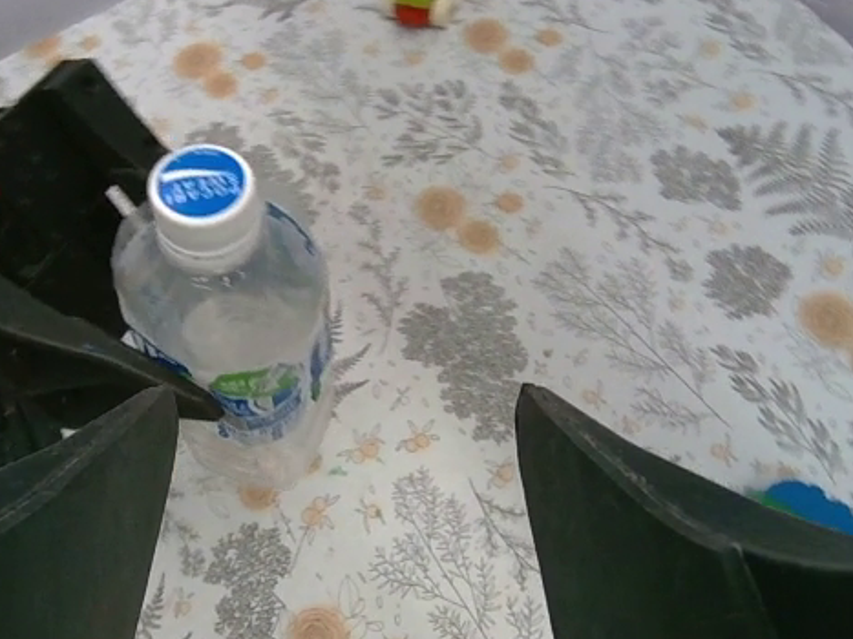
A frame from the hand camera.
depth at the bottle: 21 cm.
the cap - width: 3 cm.
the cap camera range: 19 cm.
